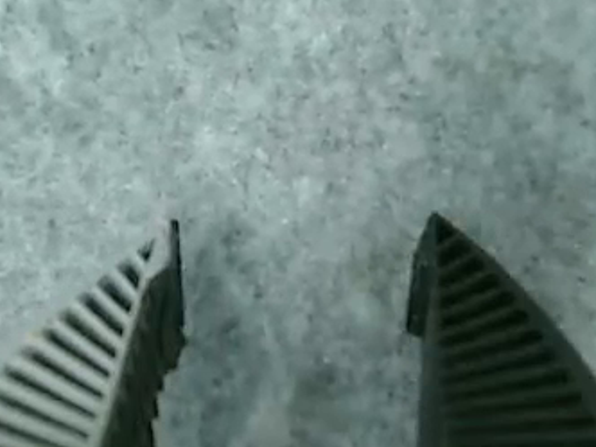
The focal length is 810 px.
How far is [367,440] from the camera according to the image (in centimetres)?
14.8

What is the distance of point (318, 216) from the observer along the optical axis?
0.465 ft

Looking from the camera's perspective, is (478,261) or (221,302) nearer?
(478,261)

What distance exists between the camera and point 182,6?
133 mm

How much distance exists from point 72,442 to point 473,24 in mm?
98

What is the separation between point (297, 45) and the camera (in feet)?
0.451

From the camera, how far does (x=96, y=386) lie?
3.78 inches

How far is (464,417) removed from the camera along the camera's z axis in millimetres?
92

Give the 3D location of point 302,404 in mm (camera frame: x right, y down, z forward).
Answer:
(1, 32, 145)

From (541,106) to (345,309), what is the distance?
0.051m

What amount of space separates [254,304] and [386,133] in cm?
3.8

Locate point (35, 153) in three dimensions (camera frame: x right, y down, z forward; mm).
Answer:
(-43, -11, 131)

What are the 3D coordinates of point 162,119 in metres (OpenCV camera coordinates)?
(-0.023, -0.017, 0.134)

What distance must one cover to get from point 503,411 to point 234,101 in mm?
69

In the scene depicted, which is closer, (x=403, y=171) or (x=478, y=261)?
(x=478, y=261)

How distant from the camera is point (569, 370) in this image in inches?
3.87

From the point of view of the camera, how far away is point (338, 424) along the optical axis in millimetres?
147

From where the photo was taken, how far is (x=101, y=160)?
13.3cm

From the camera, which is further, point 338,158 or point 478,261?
point 338,158

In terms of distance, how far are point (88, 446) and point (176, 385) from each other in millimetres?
53
